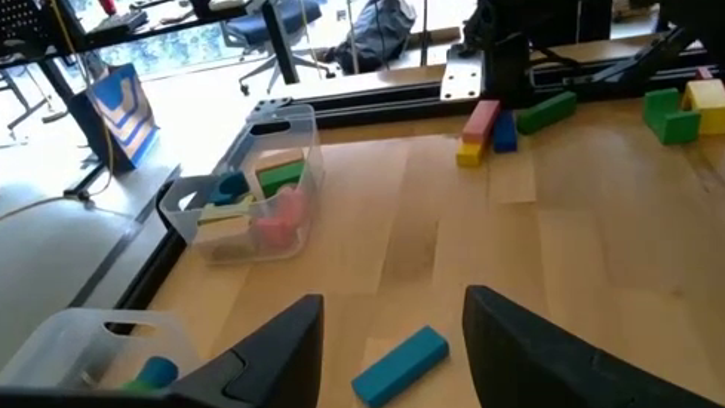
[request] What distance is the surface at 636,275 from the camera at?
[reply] about 39.0 centimeters
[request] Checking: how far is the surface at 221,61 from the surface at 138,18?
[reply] about 149.5 centimeters
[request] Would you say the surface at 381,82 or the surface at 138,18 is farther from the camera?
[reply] the surface at 138,18
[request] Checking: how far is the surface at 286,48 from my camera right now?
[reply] about 223.7 centimeters
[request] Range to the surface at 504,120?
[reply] about 58.0 centimeters
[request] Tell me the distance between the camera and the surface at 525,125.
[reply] about 57.1 centimeters
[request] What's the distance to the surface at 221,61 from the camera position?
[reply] about 352.3 centimeters
